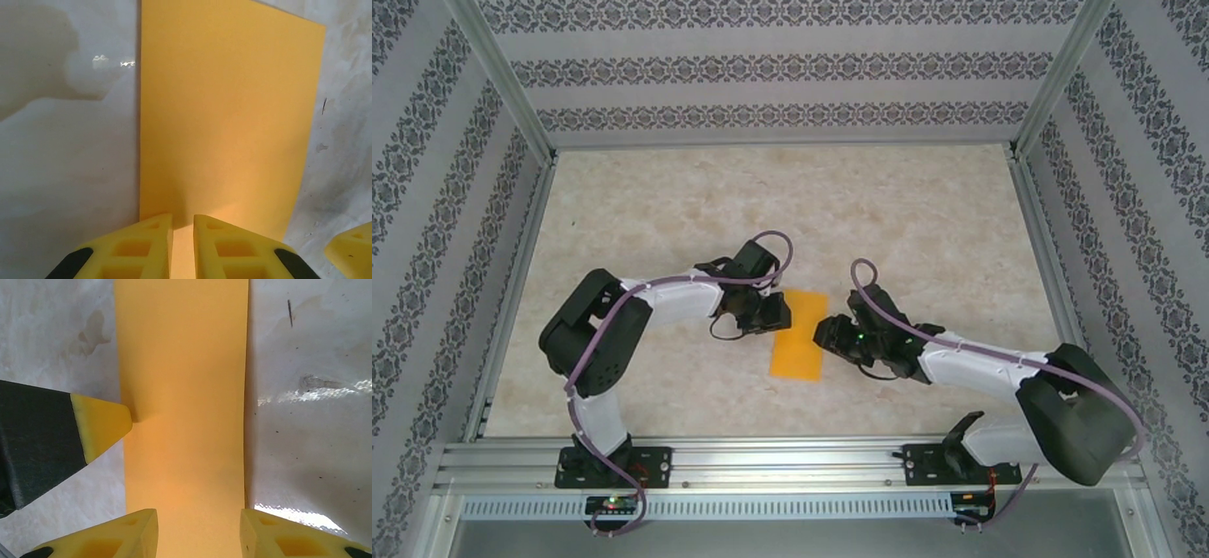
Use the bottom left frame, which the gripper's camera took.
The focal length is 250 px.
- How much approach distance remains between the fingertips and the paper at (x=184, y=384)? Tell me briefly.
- Still 2.5 inches.
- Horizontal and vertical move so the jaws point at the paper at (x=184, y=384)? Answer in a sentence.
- That's 0.3 inches to the left and 1.3 inches up.
